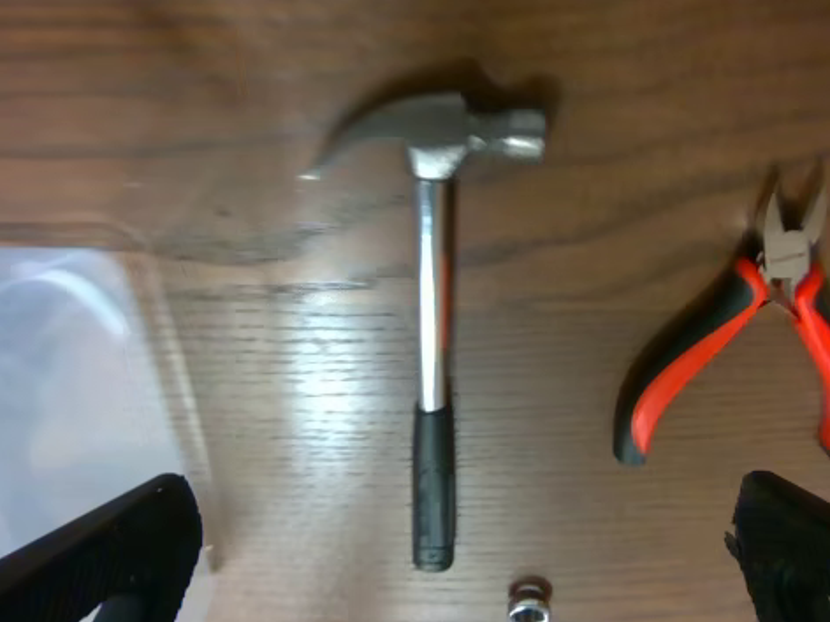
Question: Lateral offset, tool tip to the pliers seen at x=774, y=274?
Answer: Right by 0.097 m.

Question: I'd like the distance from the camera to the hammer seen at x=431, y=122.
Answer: Around 0.152 m.

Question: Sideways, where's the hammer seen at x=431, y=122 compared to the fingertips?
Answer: Left by 0.007 m.

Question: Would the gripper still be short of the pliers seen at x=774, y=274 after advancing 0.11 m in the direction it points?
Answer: No.

